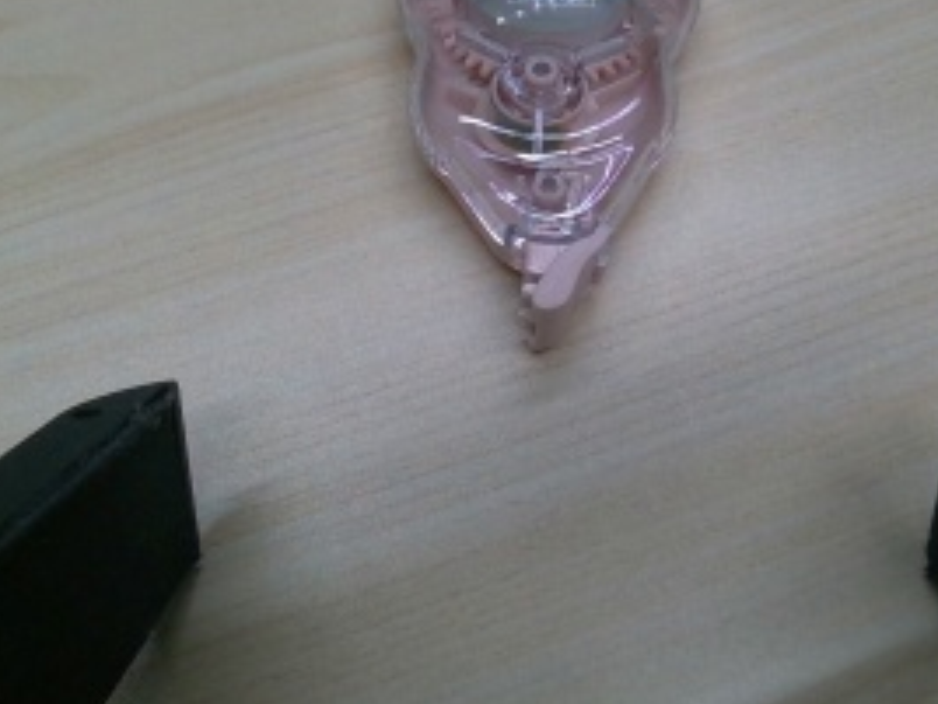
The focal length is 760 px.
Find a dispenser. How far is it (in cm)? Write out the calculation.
Location: (547, 113)
Edge pixels: (421, 152), (663, 152)
Size in the image = 663 − 421 = 242 px
True size ≈ 3.7 cm
Distance = focal length × true size / size in the image = 760 × 3.7 / 242 = 11.6 cm
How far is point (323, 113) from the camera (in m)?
0.131
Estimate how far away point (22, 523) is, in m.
0.061
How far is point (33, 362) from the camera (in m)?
0.110
